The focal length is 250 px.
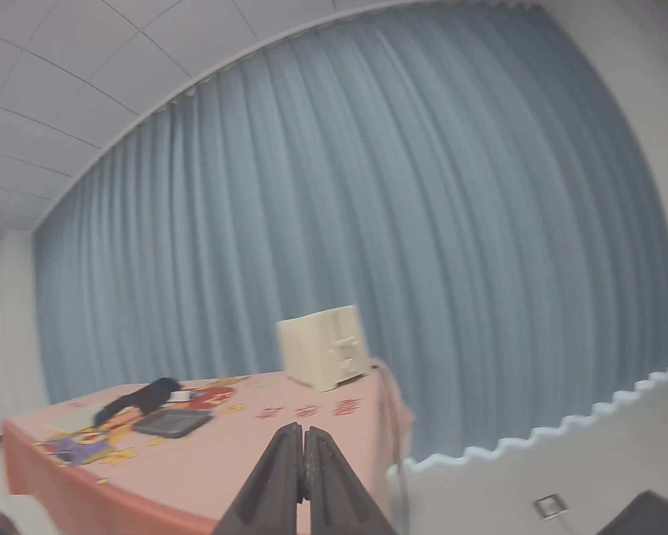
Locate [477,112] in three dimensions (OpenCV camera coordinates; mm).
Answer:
(814, -887, 1216)

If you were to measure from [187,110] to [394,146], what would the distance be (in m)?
1.575

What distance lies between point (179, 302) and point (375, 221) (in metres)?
1.220

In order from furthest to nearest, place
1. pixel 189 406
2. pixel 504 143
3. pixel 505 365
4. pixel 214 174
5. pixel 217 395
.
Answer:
pixel 214 174 > pixel 504 143 > pixel 505 365 > pixel 217 395 > pixel 189 406

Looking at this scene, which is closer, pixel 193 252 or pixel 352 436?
pixel 352 436

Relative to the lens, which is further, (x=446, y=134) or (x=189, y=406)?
(x=446, y=134)

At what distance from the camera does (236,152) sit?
56.30 inches

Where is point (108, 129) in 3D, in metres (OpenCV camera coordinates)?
(-1.978, -1.349, 1.588)

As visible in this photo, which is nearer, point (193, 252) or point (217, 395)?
point (217, 395)

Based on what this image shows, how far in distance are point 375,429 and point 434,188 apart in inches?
47.27

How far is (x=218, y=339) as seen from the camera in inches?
50.34

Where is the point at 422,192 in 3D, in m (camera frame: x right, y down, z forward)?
(0.444, -0.380, 1.224)

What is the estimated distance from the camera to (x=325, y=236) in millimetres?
1265

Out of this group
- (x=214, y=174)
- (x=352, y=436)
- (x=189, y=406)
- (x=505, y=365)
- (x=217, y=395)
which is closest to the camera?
(x=352, y=436)

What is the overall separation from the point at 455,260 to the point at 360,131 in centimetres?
83.2

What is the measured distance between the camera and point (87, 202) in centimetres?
176.2

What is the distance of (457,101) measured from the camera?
1240 mm

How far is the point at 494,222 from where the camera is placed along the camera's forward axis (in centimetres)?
114.2

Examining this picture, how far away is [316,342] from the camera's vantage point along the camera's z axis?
487mm

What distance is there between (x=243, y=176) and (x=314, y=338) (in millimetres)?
1241

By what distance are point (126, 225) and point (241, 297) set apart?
126.3 cm

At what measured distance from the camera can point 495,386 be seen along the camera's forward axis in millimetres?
1045

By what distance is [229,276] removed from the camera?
134.3cm
